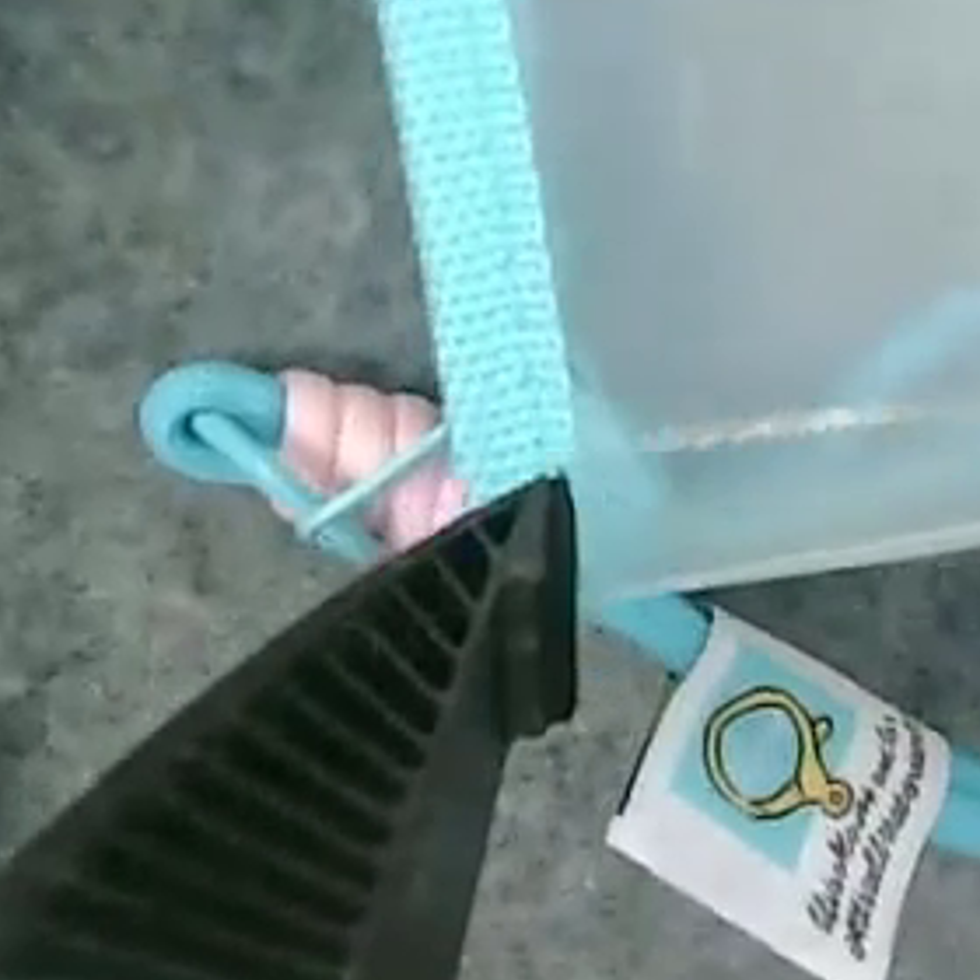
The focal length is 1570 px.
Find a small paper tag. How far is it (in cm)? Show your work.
Position in the image: (785, 792)
Edge pixels: (656, 731), (912, 869)
Span in pixels = sqrt((912 - 656)**2 + (869 - 731)**2) = 291 px
True span ~ 3.3 cm
Distance from the camera = focal length * true span / span in pixels = 1570 * 3.3 / 291 = 17.8 cm
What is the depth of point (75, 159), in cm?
14.9
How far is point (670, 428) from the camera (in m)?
0.16
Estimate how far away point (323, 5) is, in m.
0.15
